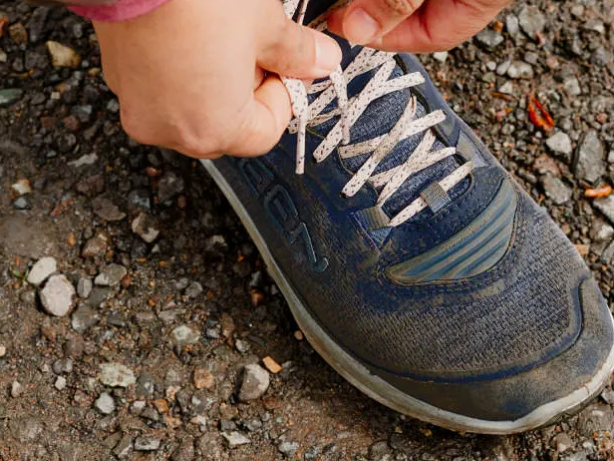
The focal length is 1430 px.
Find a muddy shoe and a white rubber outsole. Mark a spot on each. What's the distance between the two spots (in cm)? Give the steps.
Muddy shoe: pixel (410, 222), depth ≈ 54.3 cm
White rubber outsole: pixel (390, 391), depth ≈ 54.2 cm
Offset in the image plane ≈ 6.4 cm
Depth offset = 54.3 - 54.2 = 0.1 cm
Straight-line distance = √(offset in the image plane² + depth offset²) = √(6.4² + 0.1²) = 6.4 cm
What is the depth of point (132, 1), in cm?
39.5
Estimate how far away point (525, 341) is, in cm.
52.9
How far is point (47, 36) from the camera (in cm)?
61.2
